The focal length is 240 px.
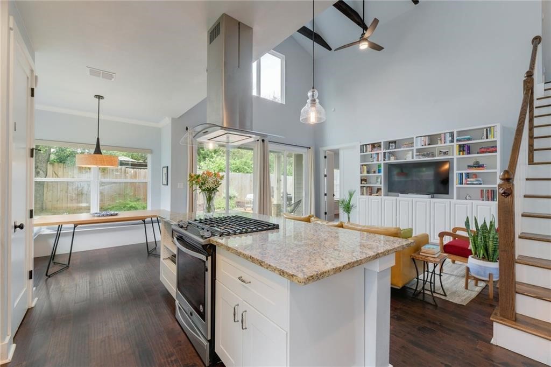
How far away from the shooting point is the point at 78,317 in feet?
7.53

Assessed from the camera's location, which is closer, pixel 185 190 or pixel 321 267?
pixel 321 267

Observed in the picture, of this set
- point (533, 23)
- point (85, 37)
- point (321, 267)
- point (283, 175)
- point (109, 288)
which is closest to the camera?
point (321, 267)

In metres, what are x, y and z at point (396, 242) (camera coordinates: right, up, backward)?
(0.81, -0.39, -1.60)

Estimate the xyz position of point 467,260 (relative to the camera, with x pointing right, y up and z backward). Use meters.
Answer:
(2.20, -0.88, -2.75)

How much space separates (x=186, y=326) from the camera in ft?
6.53

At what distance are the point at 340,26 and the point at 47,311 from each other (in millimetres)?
7766

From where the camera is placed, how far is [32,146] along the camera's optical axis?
7.90ft

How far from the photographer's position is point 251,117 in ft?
7.97

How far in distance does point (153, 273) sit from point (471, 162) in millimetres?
5872

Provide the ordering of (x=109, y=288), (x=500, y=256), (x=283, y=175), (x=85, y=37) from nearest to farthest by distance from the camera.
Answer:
(x=500, y=256), (x=85, y=37), (x=109, y=288), (x=283, y=175)

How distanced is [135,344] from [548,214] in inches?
154

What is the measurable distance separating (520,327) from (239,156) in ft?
17.2

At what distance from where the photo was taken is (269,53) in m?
6.52

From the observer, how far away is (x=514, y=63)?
165 inches

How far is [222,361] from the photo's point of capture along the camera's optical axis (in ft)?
5.49

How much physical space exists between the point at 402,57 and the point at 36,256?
8.20 m

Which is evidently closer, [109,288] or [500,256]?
[500,256]

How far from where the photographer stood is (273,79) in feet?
21.9

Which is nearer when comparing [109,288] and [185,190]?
[109,288]

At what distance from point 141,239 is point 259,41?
456 cm

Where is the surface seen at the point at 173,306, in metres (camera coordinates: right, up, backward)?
(-1.07, -1.30, -2.52)

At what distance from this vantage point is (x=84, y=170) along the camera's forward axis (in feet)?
15.5
